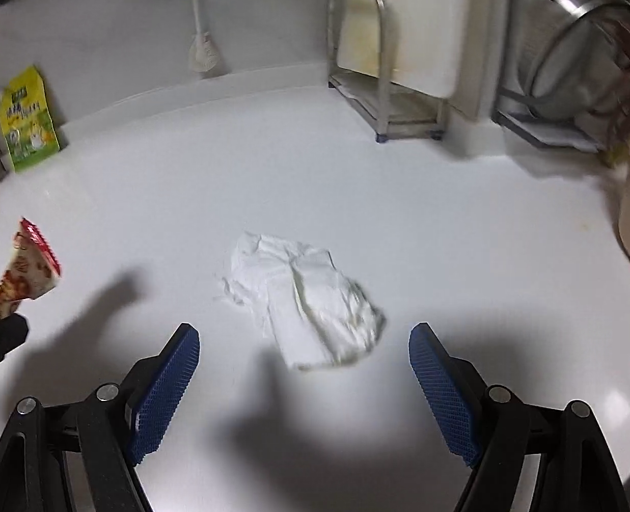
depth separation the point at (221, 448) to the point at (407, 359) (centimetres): 3
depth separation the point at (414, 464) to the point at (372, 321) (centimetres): 4
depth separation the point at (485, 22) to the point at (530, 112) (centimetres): 4
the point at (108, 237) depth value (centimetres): 23
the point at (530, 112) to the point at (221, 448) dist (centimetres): 38
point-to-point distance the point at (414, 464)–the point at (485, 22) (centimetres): 34
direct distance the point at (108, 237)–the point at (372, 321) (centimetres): 22
